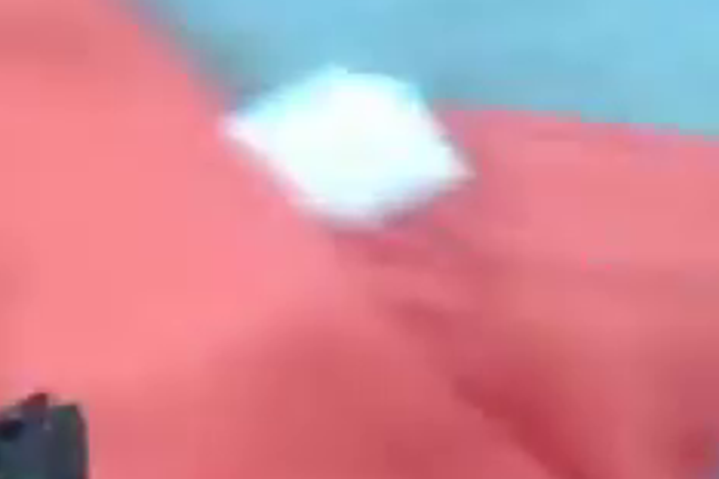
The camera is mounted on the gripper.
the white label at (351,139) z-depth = 17.5 centimeters.
